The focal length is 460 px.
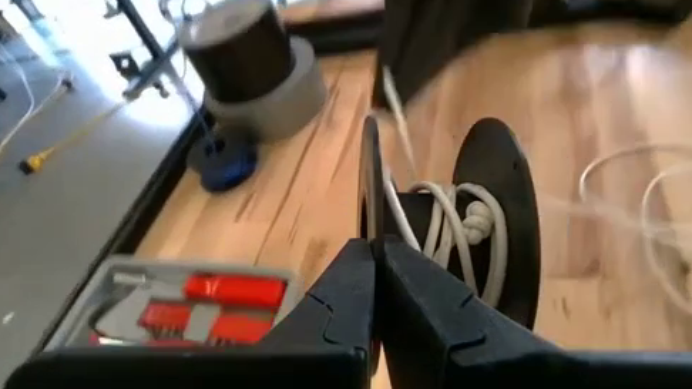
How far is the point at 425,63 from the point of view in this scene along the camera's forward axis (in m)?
0.216

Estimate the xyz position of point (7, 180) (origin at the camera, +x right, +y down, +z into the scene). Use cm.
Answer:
(-192.5, -8.0, 249.3)

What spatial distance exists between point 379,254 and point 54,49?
4.642 m

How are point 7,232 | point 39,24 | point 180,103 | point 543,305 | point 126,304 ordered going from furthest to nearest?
1. point 39,24
2. point 180,103
3. point 7,232
4. point 126,304
5. point 543,305

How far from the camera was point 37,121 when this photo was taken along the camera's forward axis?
2.914m

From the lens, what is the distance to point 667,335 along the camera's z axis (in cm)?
27.1

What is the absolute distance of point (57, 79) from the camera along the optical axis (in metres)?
3.335

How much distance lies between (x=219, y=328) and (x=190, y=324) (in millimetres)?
29

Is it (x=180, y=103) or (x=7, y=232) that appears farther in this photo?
(x=180, y=103)

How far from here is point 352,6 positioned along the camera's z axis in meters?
0.625

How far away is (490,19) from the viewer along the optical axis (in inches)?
7.98

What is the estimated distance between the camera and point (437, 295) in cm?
7.3

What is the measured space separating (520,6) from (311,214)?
260 millimetres

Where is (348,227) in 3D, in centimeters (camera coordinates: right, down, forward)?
(0.1, 2.7, 39.1)

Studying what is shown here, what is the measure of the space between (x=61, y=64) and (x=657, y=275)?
420.4 cm

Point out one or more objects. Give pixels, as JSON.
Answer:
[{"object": "black spool", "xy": [519, 224]}]

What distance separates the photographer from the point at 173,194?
493mm

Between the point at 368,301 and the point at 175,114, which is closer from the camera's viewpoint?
the point at 368,301
